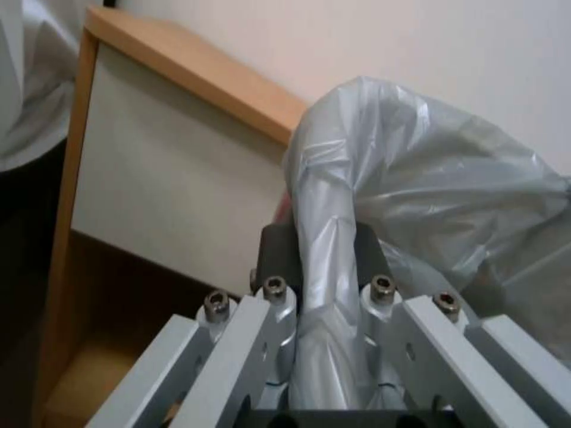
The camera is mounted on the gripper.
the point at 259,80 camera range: 479 mm.
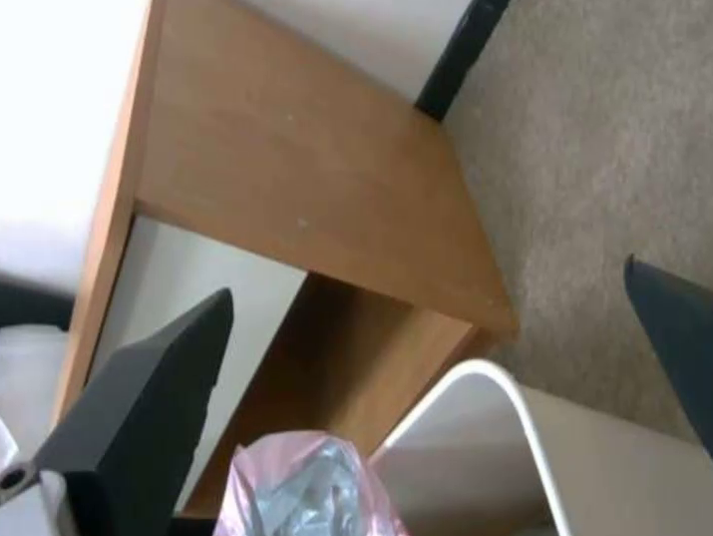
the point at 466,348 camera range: 590 mm.
